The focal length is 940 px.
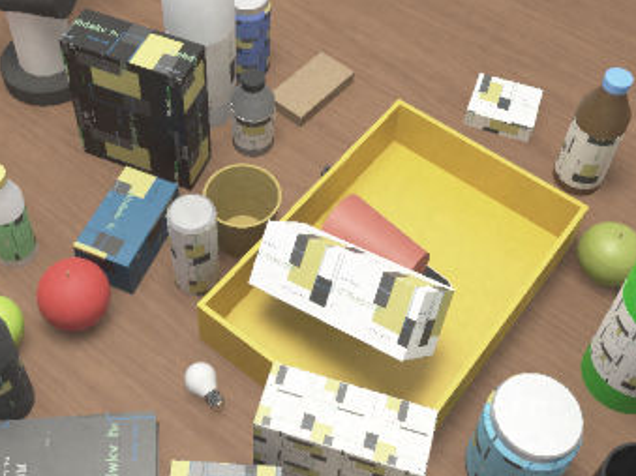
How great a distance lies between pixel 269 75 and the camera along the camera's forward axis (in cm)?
129.5

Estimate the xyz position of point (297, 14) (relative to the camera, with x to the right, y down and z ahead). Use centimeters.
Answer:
(-3.0, -33.0, 136.7)

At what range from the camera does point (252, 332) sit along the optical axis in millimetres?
1071

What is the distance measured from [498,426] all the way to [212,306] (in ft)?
1.057

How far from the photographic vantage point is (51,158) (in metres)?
1.195

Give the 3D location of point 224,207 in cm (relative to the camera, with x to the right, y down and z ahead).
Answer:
(-11.3, -3.7, 113.2)

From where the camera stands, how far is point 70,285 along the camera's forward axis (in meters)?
1.010

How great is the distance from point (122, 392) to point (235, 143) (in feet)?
1.164

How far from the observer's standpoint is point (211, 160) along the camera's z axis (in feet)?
3.960

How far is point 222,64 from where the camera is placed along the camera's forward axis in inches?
45.21

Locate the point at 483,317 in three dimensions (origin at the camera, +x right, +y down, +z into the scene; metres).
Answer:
(0.185, 0.088, 1.099)

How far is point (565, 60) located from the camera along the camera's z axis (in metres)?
1.338

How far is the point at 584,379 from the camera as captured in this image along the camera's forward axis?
3.490 feet

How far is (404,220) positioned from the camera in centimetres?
116.8
